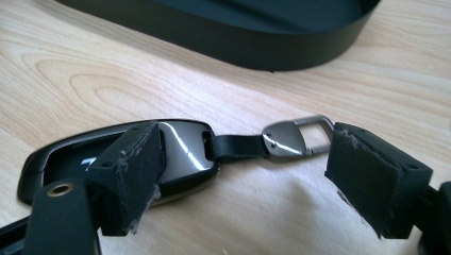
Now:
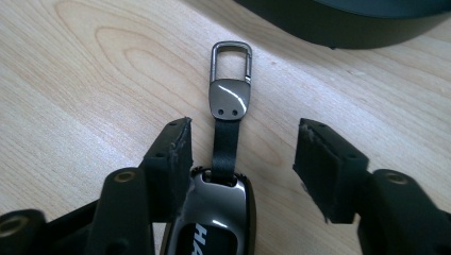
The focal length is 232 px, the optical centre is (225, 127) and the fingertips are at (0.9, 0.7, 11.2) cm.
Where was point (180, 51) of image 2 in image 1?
[145, 85]
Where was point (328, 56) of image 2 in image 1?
[270, 78]
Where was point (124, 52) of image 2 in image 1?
[95, 90]
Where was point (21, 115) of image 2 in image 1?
out of view
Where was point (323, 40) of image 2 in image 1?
[263, 66]
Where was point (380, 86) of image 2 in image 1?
[316, 94]
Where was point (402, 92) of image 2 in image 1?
[336, 96]
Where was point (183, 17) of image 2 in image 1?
[148, 62]
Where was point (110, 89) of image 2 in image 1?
[77, 120]
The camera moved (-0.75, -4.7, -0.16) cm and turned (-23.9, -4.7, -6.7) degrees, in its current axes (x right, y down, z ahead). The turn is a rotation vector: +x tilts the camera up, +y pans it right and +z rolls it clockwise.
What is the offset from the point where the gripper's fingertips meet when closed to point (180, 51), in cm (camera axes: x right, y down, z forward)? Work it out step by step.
In image 1: (145, 85)
Lens distortion: small
With the camera's turn undone = (145, 85) rotated by (23.9, 4.7, 6.7) degrees = (165, -38)
Disparity in y = -38 − 51 = -89 px
Pixels from centre = -38 − 127 = -165 px
Depth = (focal length × move down − pixels from centre × move ahead) ÷ disparity = (232 × (-4.7) − (-165) × (-0.16)) ÷ (-89) = (-1090.4 − 26.4) ÷ (-89) = -1116.8 ÷ (-89) = 12.5 cm
Right of the camera = (x − centre x) × depth ÷ focal length = (180 − 225) × 12.5 ÷ 232 = -2.4 cm
Down from the camera = (y − centre y) × depth ÷ focal length = (51 − 127) × 12.5 ÷ 232 = -4.1 cm
Offset = (right, down, depth) − fingertips = (-2.4, -4.1, 12.5) − (0.9, 0.7, 11.2) = (-3.3, -4.8, 1.3) cm
Between the fingers? no
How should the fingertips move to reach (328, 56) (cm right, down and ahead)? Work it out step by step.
In image 1: (270, 78)
Lens distortion: small
With the camera's turn undone = (270, 78) rotated by (23.9, 4.7, 6.7) degrees = (315, -34)
Disparity in y = -34 − 56 = -90 px
Pixels from centre = -34 − 127 = -161 px
Depth = (focal length × move down − pixels from centre × move ahead) ÷ disparity = (232 × (-4.7) − (-161) × (-0.16)) ÷ (-90) = (-1090.4 − 25.76) ÷ (-90) = -1116.16 ÷ (-90) = 12.4 cm
Right of the camera = (x − centre x) × depth ÷ focal length = (328 − 225) × 12.4 ÷ 232 = 5.5 cm
Down from the camera = (y − centre y) × depth ÷ focal length = (56 − 127) × 12.4 ÷ 232 = -3.8 cm
Offset = (right, down, depth) − fingertips = (5.5, -3.8, 12.4) − (0.9, 0.7, 11.2) = (4.6, -4.5, 1.2) cm
Between the fingers? no
